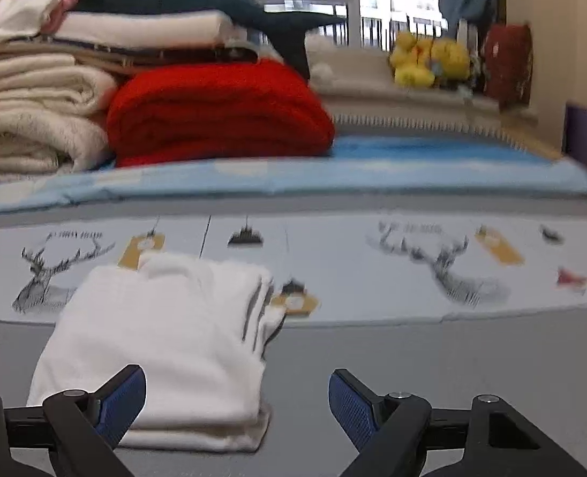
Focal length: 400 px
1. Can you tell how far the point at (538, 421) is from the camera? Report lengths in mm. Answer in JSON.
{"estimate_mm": 327}
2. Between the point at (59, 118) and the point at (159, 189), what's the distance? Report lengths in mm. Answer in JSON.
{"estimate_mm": 392}
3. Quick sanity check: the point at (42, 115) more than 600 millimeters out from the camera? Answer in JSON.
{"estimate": true}
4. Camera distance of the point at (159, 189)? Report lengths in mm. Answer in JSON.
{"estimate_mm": 823}
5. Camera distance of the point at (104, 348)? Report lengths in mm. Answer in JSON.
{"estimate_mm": 351}
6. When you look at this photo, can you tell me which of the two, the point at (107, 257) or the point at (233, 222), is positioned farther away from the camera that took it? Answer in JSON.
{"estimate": "point at (233, 222)"}
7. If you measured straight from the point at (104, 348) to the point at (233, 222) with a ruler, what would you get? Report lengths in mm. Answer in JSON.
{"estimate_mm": 396}
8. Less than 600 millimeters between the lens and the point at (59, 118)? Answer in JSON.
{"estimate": false}
